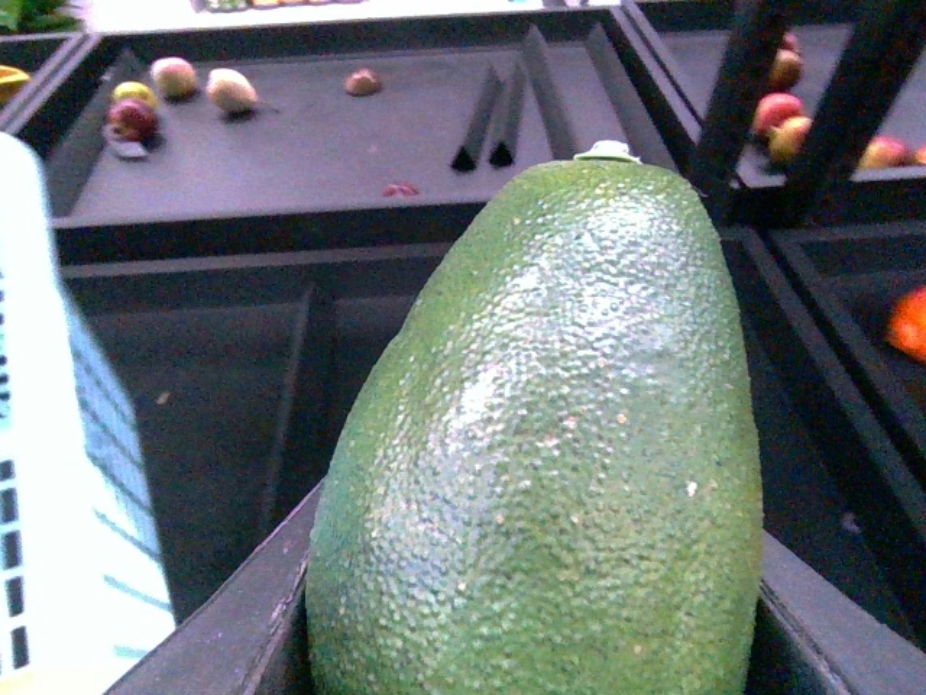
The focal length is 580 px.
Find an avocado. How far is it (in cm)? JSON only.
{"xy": [550, 435], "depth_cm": 6.0}
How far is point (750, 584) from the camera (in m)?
0.062
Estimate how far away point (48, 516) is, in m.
0.173
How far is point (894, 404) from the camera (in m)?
0.572
